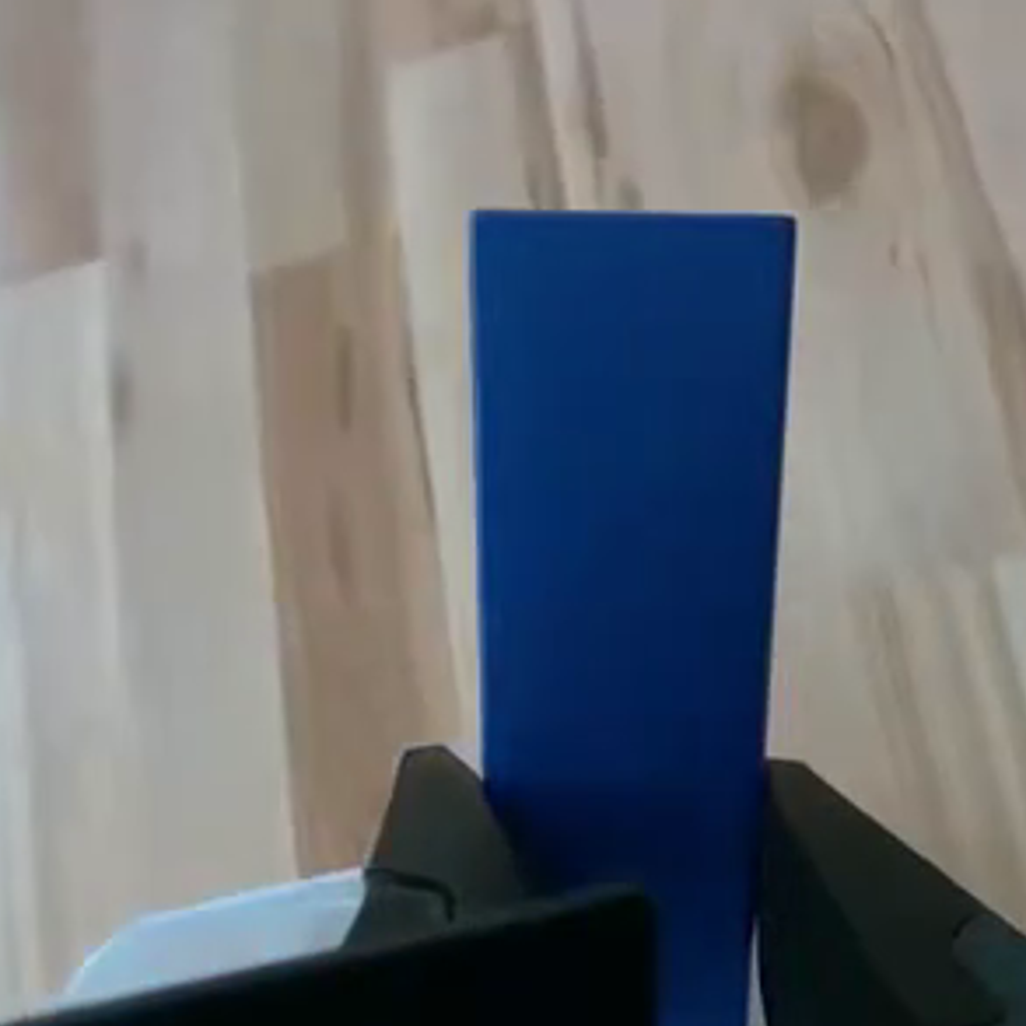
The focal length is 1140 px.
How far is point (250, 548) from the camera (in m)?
0.278
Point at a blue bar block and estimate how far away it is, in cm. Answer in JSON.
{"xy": [632, 302], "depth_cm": 8.2}
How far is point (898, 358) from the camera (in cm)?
25.0
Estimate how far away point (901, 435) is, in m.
0.246
